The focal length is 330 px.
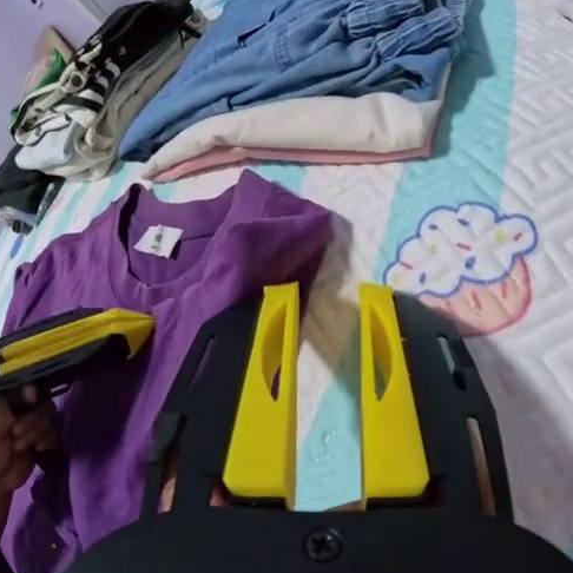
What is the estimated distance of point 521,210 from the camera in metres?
0.13

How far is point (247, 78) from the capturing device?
0.21 meters

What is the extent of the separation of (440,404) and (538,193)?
0.13 m

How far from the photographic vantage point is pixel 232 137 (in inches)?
8.94

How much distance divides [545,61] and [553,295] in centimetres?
17.1

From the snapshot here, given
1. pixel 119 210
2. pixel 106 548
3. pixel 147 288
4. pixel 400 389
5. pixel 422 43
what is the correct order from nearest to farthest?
pixel 106 548, pixel 400 389, pixel 422 43, pixel 147 288, pixel 119 210

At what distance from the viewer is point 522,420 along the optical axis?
0.346 feet

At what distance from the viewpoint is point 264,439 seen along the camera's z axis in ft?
0.22

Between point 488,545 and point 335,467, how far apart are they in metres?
0.11

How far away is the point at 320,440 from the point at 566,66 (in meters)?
0.28

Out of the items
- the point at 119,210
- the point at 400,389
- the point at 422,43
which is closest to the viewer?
the point at 400,389

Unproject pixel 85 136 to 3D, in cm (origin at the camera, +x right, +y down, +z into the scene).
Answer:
(-27.4, -19.7, 37.9)

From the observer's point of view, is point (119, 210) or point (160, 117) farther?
point (119, 210)

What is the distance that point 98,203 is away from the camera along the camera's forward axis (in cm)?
41.6

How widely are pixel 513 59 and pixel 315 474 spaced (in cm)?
28.8

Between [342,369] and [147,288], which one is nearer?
[342,369]

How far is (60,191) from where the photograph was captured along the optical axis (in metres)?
0.55

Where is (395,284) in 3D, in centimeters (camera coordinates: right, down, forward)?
(5.4, -0.1, 15.8)

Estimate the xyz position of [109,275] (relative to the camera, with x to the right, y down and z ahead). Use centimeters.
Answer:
(-17.6, -1.1, 30.6)

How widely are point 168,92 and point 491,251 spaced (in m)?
0.34

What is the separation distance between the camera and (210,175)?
0.29 metres

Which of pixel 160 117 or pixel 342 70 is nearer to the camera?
pixel 342 70

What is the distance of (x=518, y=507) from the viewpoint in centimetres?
9.5
